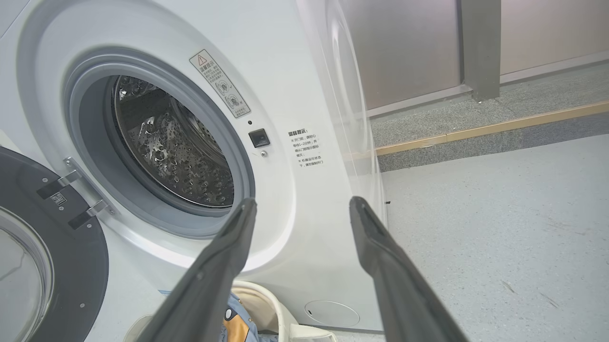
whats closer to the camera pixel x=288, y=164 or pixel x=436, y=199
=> pixel x=288, y=164
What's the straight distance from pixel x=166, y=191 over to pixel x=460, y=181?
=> 34.9 inches
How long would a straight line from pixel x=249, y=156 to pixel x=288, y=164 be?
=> 2.5 inches
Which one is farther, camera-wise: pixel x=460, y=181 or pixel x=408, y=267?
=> pixel x=460, y=181
